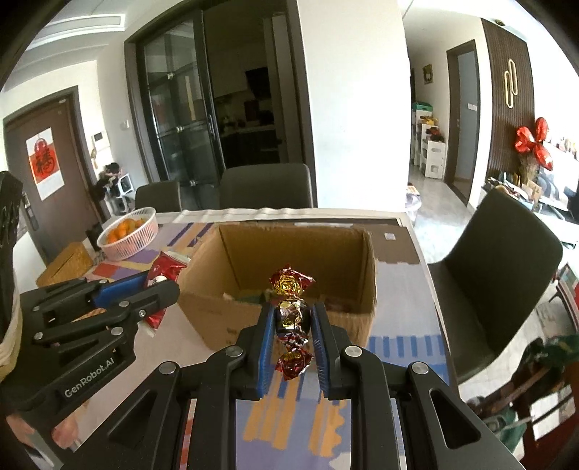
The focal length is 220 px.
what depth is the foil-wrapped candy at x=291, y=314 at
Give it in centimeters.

About 10.8 centimeters

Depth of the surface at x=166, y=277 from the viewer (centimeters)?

About 14.1 centimeters

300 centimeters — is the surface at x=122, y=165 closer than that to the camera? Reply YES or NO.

YES

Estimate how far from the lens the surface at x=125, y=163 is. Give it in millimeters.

About 1631 millimeters

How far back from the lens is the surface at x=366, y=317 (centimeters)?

About 18.0 centimeters

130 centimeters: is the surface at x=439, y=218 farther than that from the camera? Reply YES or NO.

YES

